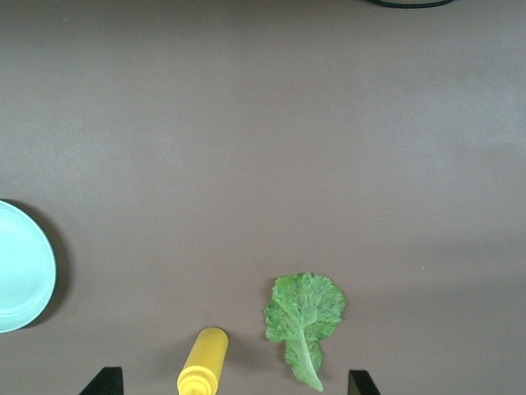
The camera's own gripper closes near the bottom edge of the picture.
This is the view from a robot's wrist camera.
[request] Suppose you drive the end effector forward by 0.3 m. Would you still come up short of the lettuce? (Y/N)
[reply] Y
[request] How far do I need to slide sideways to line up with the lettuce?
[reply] right by 0.073 m
